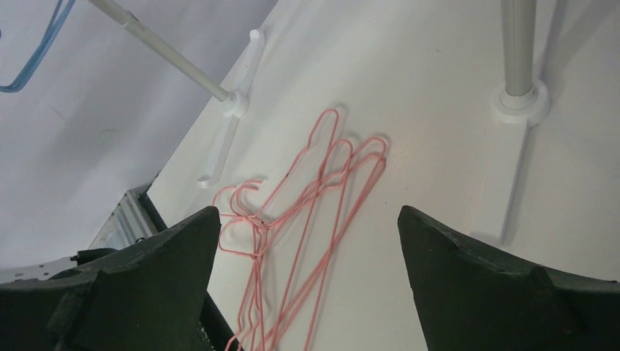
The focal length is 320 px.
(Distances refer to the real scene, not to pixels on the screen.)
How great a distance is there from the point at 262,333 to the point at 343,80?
417 mm

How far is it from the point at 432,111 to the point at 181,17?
1.925ft

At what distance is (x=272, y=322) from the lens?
450 millimetres

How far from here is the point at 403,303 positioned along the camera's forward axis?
0.366m

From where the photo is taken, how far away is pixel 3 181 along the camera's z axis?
63.1cm

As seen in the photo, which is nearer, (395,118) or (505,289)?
(505,289)

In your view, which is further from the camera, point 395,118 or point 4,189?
point 4,189

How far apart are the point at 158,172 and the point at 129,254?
0.824 metres

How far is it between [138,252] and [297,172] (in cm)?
43.5

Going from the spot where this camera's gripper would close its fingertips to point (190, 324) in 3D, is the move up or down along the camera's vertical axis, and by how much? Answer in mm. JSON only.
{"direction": "down", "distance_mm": 36}

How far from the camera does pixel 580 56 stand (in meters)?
0.353

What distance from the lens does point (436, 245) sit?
10.5 centimetres

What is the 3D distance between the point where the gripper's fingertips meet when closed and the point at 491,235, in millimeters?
265

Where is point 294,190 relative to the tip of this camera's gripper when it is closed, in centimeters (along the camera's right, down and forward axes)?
(-2.8, 0.7, 36.3)

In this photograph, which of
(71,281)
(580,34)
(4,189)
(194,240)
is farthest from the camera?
(4,189)

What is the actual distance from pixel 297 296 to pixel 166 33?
0.620m

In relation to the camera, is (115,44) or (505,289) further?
(115,44)

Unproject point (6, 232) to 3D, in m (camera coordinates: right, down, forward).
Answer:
(-0.662, 0.122, 0.675)

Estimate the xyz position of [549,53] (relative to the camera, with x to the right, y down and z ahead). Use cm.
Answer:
(28.1, -14.5, 37.1)

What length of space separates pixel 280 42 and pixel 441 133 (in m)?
0.423

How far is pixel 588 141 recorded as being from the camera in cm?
32.4

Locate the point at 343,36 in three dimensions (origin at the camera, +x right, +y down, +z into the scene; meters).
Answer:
(0.057, -0.254, 0.576)

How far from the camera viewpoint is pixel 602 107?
1.074 ft

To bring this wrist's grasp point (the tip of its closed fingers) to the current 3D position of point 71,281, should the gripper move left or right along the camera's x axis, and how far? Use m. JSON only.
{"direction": "left", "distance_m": 0.047}

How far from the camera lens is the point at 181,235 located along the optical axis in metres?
0.104

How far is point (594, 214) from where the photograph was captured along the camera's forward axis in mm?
301

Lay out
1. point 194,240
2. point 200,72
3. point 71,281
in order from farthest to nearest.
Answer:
1. point 200,72
2. point 194,240
3. point 71,281
